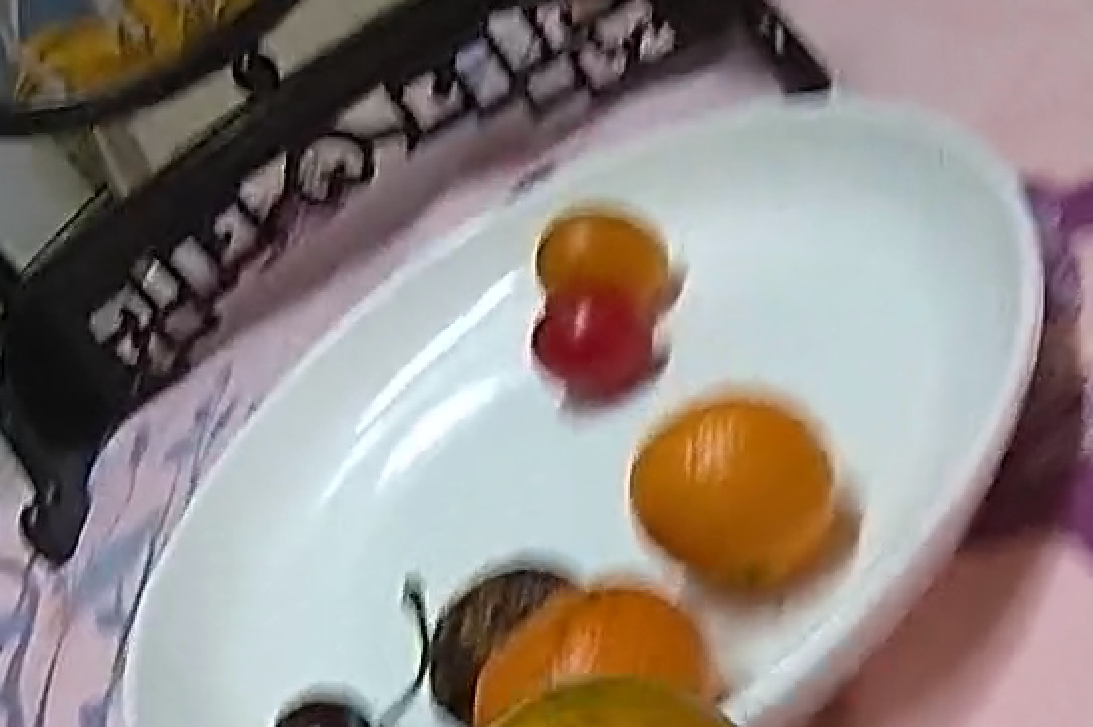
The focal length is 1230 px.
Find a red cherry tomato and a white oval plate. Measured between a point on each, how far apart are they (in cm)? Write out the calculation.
Red cherry tomato: at (597, 336), depth ≈ 32.3 cm
White oval plate: at (861, 265), depth ≈ 30.8 cm
Difference across the image ≈ 7.1 cm
Depth difference = 32.3 - 30.8 = 1.5 cm
Straight-line distance = sqrt(difference across the image^2 + depth difference^2) = sqrt(7.1^2 + 1.5^2) = 7.3 cm
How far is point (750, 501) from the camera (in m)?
0.225
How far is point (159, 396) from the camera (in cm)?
55.4
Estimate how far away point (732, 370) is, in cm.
31.6
